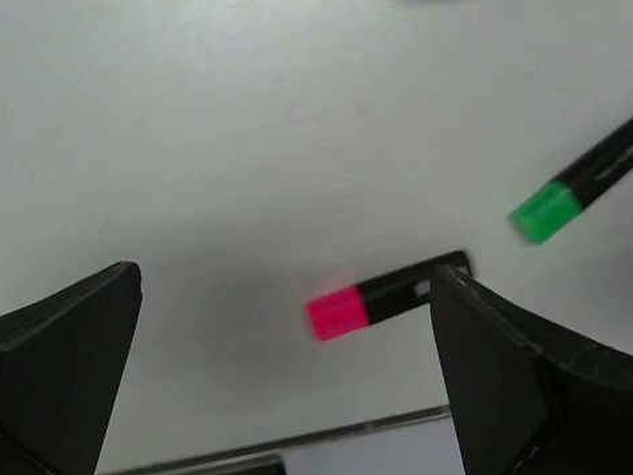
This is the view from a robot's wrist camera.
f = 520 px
what is distance of pixel (291, 374) to the camera
Use a full sentence.
Pixel (291, 374) is at a depth of 35.1 cm.

distance from camera to the pink highlighter located at (384, 296)? Use a full sentence.
The camera sees the pink highlighter located at (384, 296) at a depth of 33.4 cm.

Of pixel (412, 16) and pixel (568, 422), which sits deeper in the scene? Use a full sentence.
Looking at pixel (412, 16) and pixel (568, 422), the one further back is pixel (412, 16).

Report the depth value at pixel (150, 230). Use a full sentence.
Pixel (150, 230) appears at a camera distance of 31.9 cm.

I need the actual distance from pixel (291, 374) to the pink highlighter located at (384, 296), not the on-screen one. Use a full sentence.
distance from pixel (291, 374) to the pink highlighter located at (384, 296) is roughly 8.2 cm

